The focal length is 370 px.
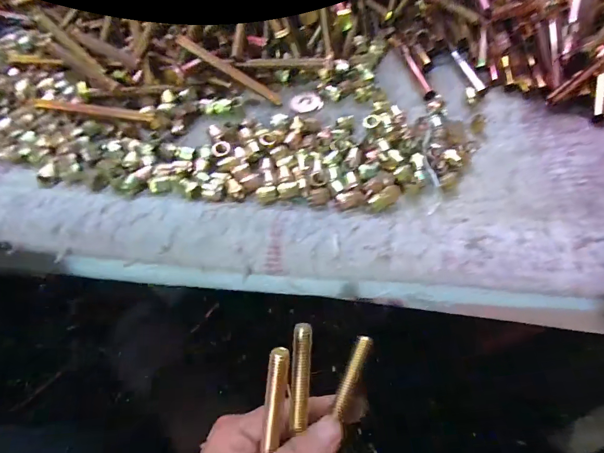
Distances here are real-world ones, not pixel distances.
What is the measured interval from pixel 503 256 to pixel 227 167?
196mm

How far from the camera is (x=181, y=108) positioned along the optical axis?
309 mm

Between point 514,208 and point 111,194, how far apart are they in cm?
28.5

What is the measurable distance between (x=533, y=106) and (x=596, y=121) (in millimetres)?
47

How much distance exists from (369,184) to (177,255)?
0.141m

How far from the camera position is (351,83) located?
0.325m

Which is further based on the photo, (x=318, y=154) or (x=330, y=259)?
(x=318, y=154)

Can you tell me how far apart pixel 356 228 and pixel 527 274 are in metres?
0.108

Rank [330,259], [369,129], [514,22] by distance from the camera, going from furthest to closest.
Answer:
[514,22]
[369,129]
[330,259]

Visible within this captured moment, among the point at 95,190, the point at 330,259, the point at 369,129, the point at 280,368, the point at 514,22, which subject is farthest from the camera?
the point at 514,22

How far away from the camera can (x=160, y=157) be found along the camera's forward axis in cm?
27.7

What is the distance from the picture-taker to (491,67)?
0.330 metres

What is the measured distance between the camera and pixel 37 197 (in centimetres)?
25.6

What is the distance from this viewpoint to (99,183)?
264mm

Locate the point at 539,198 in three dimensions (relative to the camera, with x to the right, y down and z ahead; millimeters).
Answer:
(170, -20, 266)

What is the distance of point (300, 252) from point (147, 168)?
0.420ft

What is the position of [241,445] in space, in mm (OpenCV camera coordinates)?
(-31, 111, 186)

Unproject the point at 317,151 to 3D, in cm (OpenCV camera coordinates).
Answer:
(1.2, -5.7, 28.1)

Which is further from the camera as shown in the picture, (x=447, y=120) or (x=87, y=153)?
(x=447, y=120)

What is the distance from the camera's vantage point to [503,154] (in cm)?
29.5

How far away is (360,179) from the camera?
10.54 inches

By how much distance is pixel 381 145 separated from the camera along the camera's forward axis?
0.286 metres

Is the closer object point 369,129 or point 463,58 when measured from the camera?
point 369,129
